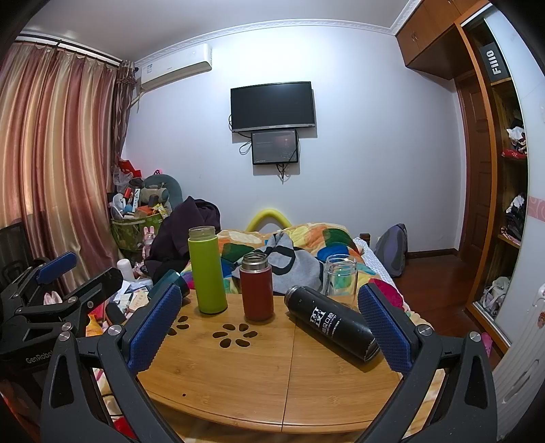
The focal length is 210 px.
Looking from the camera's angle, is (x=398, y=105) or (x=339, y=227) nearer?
(x=339, y=227)

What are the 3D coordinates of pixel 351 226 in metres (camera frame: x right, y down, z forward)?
(0.790, 0.003, 1.882)

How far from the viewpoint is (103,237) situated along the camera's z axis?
5.046 ft

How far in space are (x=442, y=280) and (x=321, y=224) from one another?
56.11 inches

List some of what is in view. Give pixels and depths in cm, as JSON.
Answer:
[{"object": "black bottle", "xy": [332, 322], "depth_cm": 29.3}]

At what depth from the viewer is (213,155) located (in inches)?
74.32

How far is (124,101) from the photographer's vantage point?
1676 millimetres

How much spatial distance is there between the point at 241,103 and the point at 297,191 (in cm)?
96.2

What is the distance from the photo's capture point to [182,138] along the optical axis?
6.161 feet

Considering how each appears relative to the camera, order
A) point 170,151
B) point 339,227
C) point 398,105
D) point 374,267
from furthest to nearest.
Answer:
point 170,151
point 398,105
point 339,227
point 374,267

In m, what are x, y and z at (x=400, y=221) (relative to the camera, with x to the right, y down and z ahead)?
(1.311, -0.047, 1.791)

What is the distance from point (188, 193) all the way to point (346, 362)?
2.06 m

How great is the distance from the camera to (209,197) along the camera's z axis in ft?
6.57

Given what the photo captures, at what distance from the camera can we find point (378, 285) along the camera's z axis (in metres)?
0.59

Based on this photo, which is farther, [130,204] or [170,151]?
[170,151]

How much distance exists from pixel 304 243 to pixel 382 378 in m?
0.88

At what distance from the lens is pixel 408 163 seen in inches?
64.33

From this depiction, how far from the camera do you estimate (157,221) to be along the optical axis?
171.5 cm
